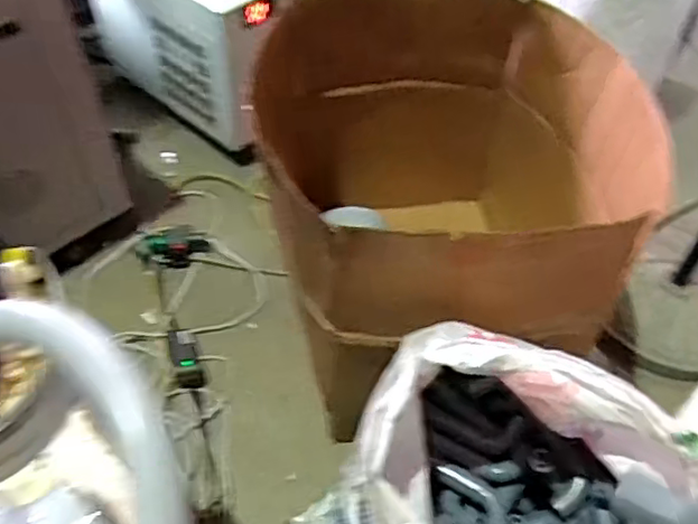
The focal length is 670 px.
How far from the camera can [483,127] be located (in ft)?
4.68

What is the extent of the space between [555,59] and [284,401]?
2.650ft

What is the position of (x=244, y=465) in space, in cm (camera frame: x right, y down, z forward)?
(-18.4, 36.0, 120.5)

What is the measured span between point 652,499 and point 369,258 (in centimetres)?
43.1

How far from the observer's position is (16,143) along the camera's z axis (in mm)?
1207

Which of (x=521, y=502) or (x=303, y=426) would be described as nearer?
(x=521, y=502)

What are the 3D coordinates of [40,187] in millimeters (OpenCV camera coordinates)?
(-564, -137, 1252)

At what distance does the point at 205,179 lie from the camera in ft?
5.39

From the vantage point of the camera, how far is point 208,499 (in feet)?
3.71

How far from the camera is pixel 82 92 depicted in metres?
1.21

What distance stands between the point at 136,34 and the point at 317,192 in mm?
564

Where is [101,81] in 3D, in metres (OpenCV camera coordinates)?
(-0.645, -0.472, 1.767)

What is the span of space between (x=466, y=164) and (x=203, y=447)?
2.720 ft

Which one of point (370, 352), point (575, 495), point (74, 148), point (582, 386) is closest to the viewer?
point (582, 386)

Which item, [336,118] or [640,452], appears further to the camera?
[336,118]

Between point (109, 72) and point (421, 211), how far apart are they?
90.5 cm

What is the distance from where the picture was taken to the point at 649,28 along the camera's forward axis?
1571mm

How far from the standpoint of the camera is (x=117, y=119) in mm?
1739

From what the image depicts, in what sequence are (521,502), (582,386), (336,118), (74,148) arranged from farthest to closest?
(336,118), (74,148), (521,502), (582,386)

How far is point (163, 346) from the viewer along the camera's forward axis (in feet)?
4.32

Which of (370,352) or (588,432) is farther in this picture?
(370,352)

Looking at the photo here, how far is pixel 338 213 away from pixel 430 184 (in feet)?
0.98

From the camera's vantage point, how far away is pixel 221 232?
1664 millimetres
